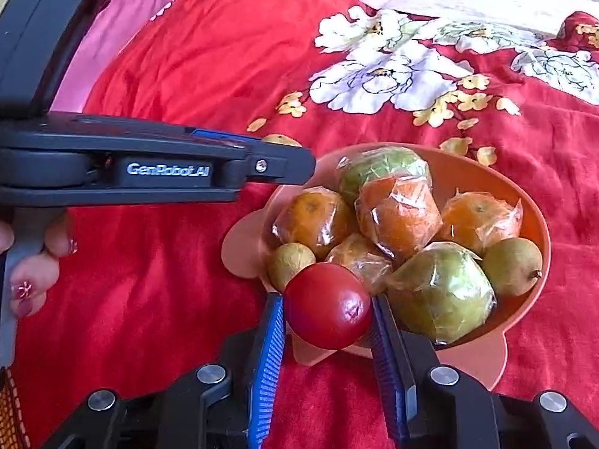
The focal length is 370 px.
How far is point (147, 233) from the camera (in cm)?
23.7
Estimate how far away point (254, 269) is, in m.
0.185
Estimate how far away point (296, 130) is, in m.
0.282
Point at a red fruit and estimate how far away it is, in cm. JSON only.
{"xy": [329, 311], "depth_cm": 11.3}
